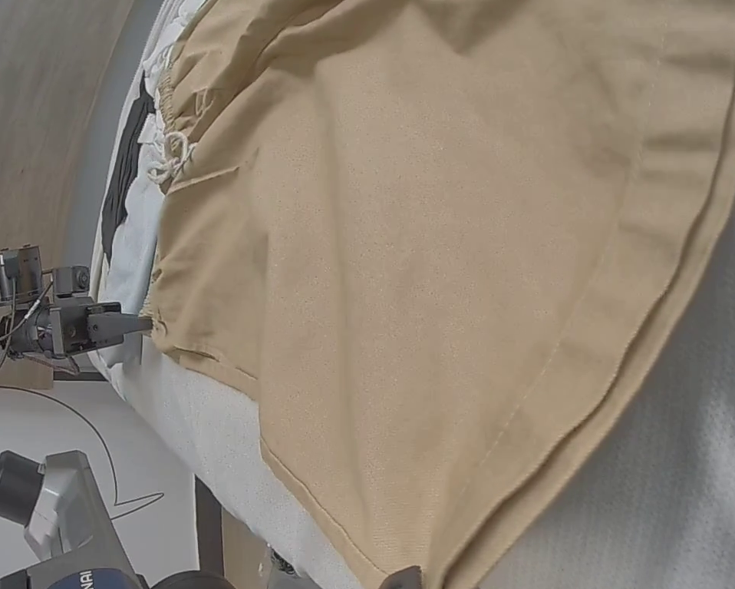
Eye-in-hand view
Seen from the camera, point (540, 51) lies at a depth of 117 millimeters.
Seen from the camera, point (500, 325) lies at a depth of 113 millimeters.
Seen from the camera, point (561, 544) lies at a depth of 92 millimeters.
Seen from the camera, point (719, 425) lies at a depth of 68 millimeters.
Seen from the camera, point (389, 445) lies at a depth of 131 millimeters.
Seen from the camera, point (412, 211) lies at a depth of 145 millimeters.
